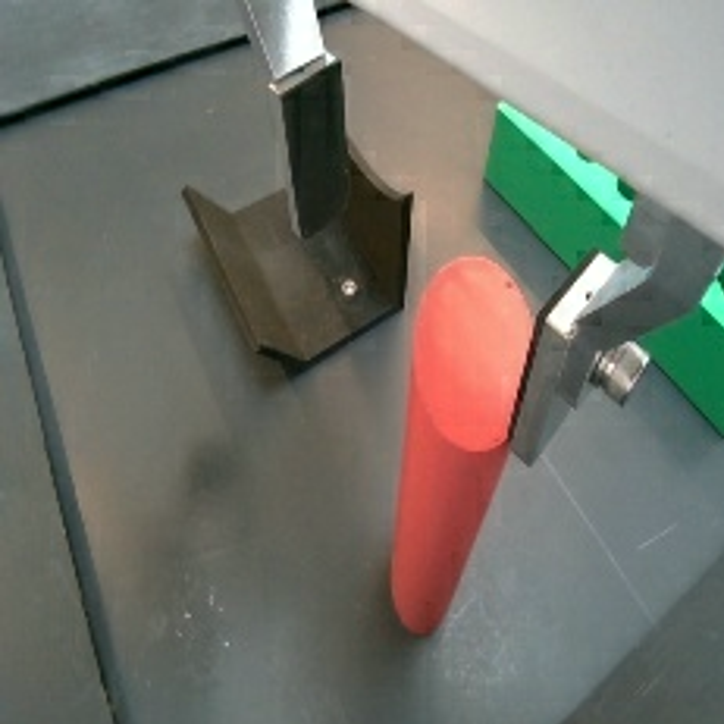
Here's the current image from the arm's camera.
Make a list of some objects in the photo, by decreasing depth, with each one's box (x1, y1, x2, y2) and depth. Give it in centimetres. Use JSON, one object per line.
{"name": "black metal bracket", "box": [182, 147, 414, 370], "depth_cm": 33.2}
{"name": "red cylinder", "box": [392, 257, 533, 636], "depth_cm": 14.3}

